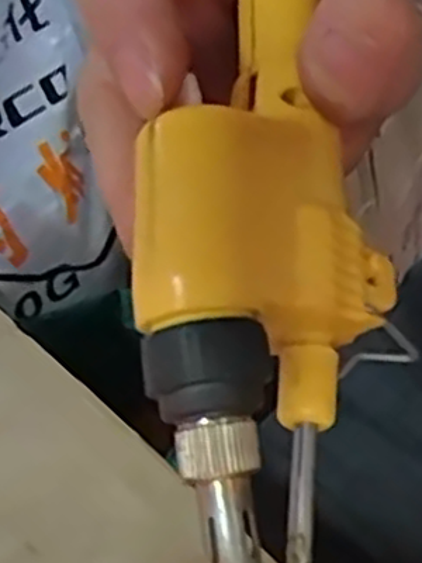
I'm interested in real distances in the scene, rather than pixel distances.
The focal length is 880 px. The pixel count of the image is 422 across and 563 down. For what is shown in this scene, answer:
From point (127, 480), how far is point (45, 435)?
0.037 meters

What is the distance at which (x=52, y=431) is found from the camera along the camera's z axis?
0.987 feet

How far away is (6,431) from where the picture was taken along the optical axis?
307 millimetres

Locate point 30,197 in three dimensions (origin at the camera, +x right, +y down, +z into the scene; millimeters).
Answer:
(-161, -75, 822)

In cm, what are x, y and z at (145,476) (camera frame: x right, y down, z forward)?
(-2.0, 6.1, 27.9)

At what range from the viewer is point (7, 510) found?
28.0cm

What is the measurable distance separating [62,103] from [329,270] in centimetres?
71.0

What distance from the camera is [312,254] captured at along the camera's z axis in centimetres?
14.4

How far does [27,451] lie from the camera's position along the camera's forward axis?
298 millimetres

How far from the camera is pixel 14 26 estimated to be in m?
0.766

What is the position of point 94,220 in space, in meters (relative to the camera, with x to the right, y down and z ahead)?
(-0.112, -0.060, 0.884)

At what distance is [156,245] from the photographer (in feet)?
0.440

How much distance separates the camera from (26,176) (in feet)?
2.673

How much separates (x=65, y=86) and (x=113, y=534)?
62.7 centimetres

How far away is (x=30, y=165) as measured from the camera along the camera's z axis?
32.17 inches
